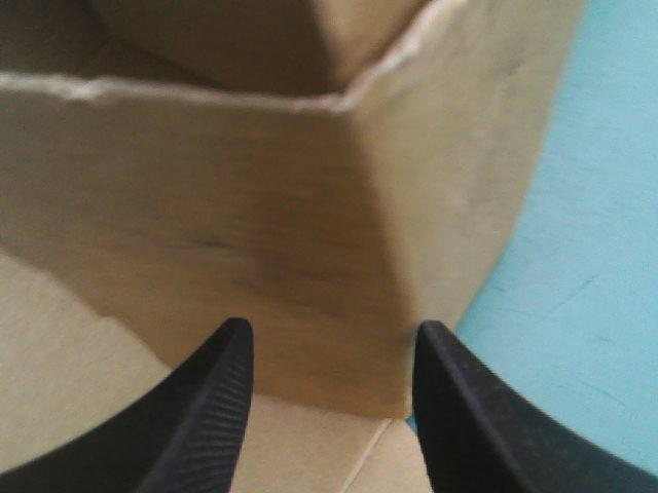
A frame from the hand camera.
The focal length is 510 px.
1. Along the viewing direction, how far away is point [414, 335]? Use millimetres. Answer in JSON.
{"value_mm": 132}
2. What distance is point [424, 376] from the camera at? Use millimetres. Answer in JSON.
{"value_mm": 109}
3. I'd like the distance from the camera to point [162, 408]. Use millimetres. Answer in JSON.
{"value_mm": 80}
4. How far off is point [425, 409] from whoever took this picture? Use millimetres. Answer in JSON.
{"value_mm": 109}
